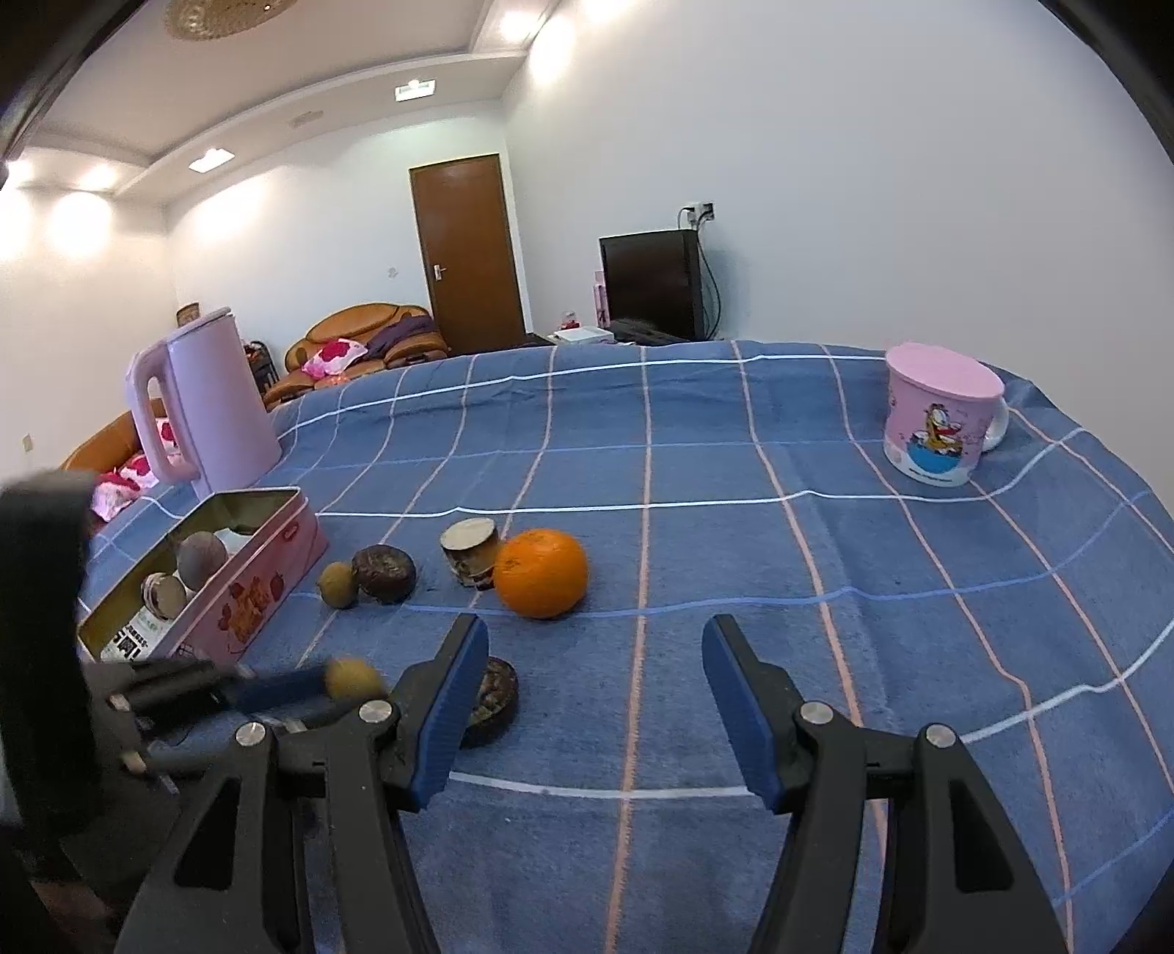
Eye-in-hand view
Tell me the distance from the camera to the pink cartoon mug near 947,409. In mm, please. 230
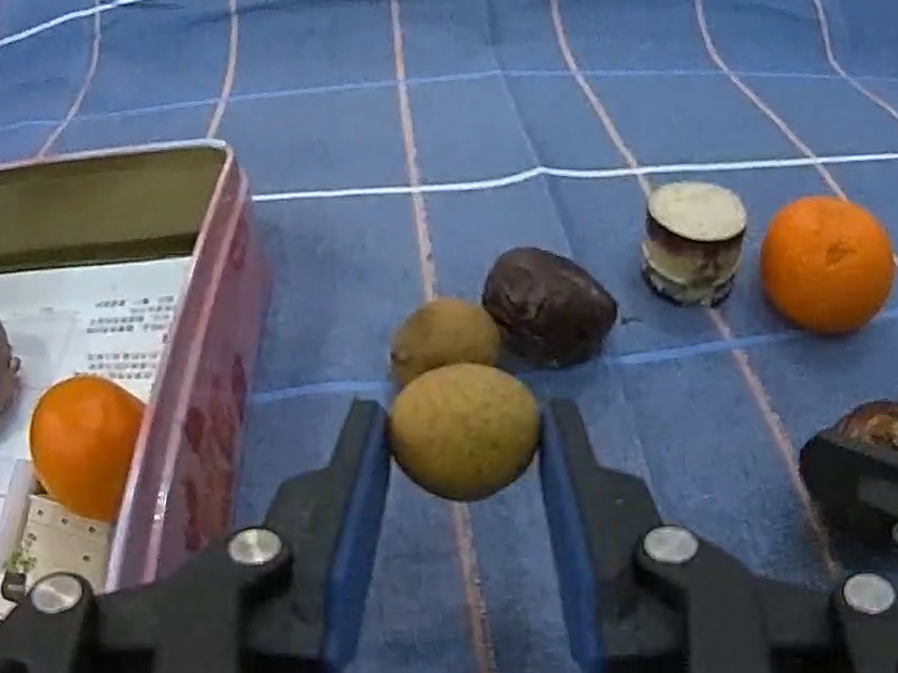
Tell me the distance from the camera to the round yellow-brown fruit near 466,429. In mm, please. 108
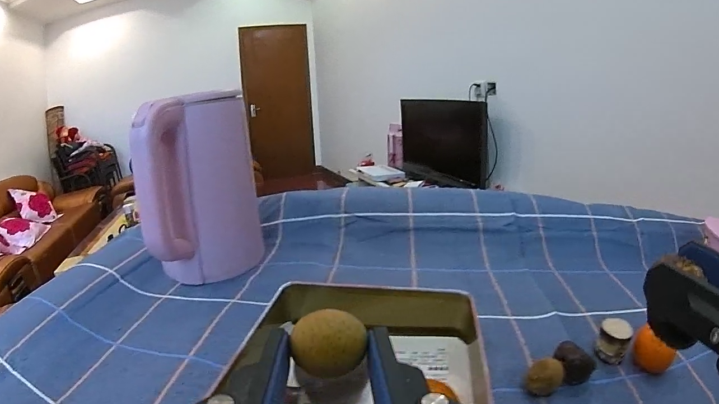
Tell me the distance from the camera to the greenish-brown round fruit near 329,339. In mm, please. 109
